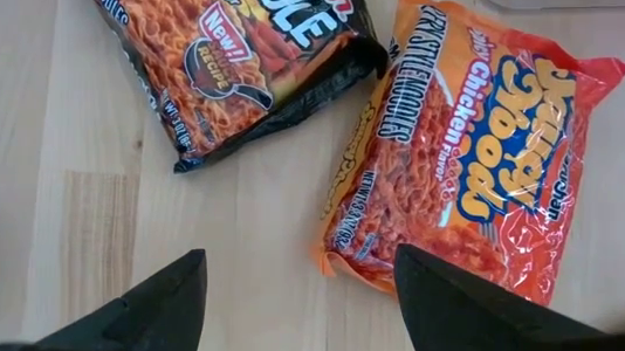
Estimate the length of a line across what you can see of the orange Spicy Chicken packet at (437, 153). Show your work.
Real size ≈ 10.2 cm
Edge pixels: (357, 126), (575, 201)
Size in the image = √((575 − 357)² + (201 − 126)²) = 231 px
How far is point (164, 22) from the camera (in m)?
0.161
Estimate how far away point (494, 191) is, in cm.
15.5
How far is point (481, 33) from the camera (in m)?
0.157
